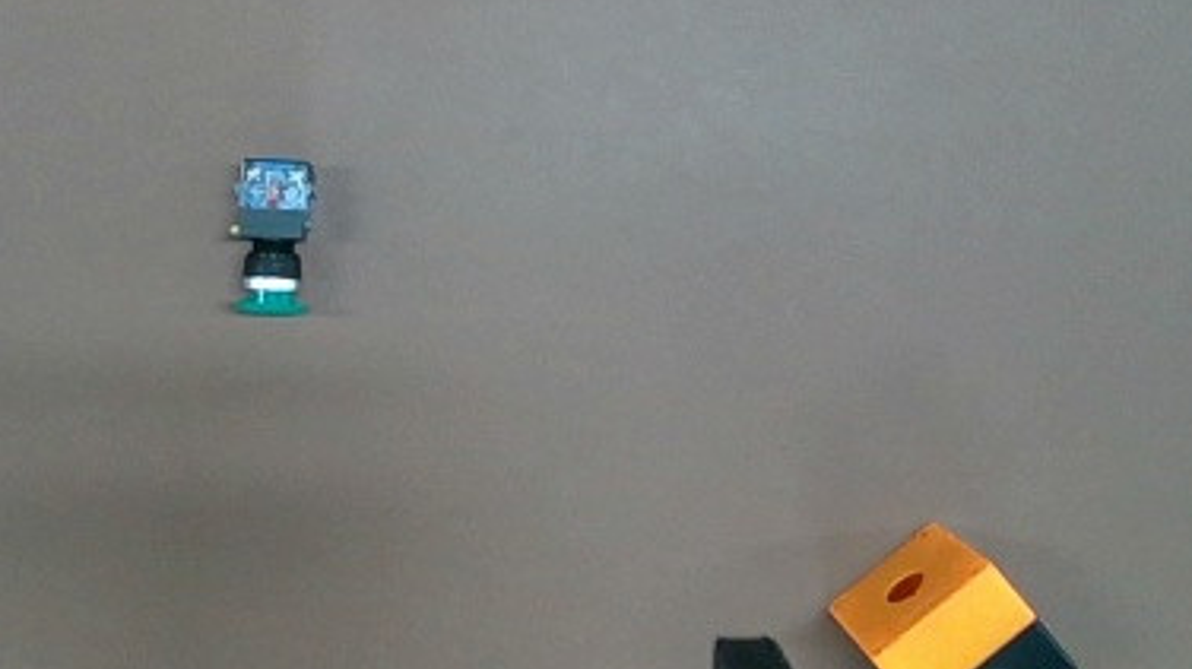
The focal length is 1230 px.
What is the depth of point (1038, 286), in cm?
62.8
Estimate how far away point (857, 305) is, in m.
0.631
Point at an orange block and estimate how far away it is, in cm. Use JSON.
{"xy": [930, 610], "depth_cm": 56.5}
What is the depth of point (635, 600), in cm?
64.0
